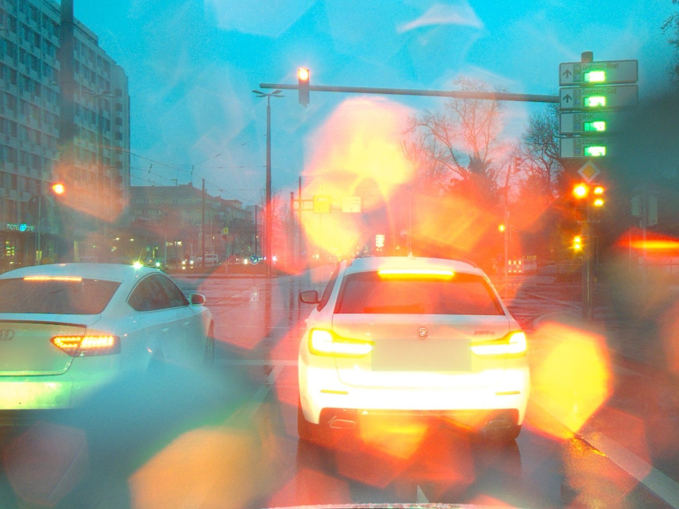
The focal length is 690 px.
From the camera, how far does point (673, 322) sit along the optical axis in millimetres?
15253

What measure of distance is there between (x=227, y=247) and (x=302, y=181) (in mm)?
25543

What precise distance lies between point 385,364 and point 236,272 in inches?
1905

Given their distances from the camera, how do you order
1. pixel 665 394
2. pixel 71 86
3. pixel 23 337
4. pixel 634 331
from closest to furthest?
pixel 23 337, pixel 665 394, pixel 634 331, pixel 71 86

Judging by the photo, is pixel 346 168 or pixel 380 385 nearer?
pixel 380 385

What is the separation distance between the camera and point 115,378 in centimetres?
521

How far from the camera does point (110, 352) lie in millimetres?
5160

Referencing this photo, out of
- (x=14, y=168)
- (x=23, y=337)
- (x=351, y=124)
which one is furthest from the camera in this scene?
(x=14, y=168)

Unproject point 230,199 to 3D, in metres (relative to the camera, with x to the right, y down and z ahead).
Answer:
(-7.05, -3.40, 44.62)

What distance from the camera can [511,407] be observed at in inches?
187

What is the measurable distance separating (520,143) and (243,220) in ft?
99.1

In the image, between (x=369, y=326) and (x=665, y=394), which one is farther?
(x=665, y=394)

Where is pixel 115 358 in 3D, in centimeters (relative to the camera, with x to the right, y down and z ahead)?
(-170, 75, 529)

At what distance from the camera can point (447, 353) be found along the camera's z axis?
15.8 feet

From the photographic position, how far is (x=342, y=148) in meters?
68.8

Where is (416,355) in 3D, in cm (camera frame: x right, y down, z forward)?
(54, 68, 479)

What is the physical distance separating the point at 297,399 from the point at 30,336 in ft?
6.63

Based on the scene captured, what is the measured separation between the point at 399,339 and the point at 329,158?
64838 mm

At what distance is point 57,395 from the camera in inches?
199

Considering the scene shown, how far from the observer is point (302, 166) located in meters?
69.0

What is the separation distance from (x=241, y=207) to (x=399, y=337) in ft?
148

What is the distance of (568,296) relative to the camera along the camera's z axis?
4.87 meters

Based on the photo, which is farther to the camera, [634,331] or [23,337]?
[634,331]
